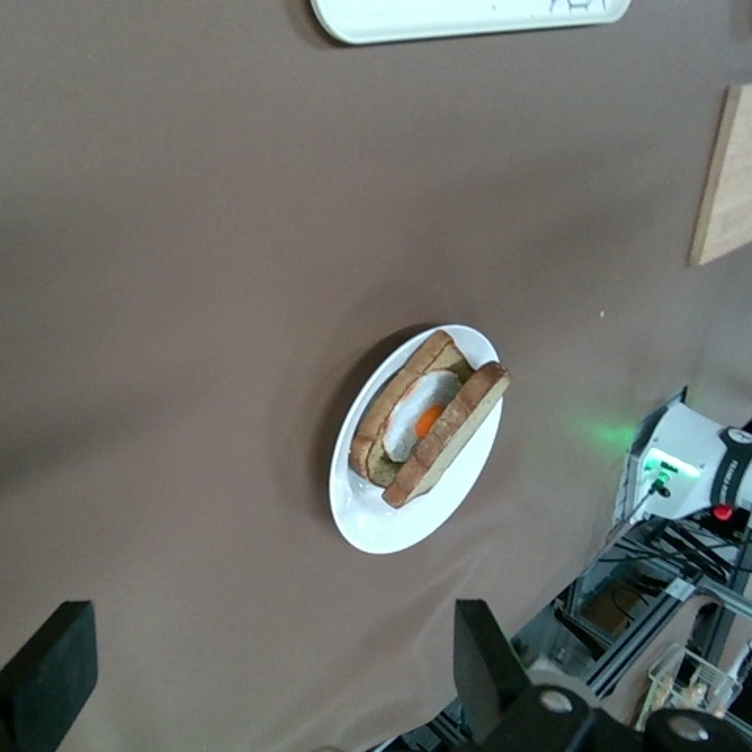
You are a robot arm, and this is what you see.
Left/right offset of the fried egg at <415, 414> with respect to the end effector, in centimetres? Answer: 9.4 centimetres right
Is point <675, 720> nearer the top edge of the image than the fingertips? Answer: no
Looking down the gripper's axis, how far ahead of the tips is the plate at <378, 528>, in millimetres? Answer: around 400 millimetres
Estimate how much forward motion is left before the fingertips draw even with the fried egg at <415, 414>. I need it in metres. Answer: around 0.349 metres
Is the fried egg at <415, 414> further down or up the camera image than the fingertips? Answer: up
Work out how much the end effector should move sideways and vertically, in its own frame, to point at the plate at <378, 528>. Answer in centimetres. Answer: 6.9 centimetres right, 11.1 centimetres down
